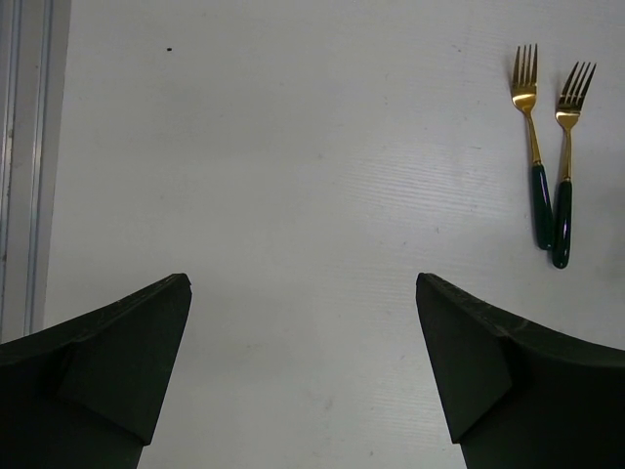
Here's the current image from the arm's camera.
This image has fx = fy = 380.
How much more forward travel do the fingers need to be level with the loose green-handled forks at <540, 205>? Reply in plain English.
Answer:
That'd be 16.9 cm.
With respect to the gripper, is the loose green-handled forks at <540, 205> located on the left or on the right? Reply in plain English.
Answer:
Hmm, right.
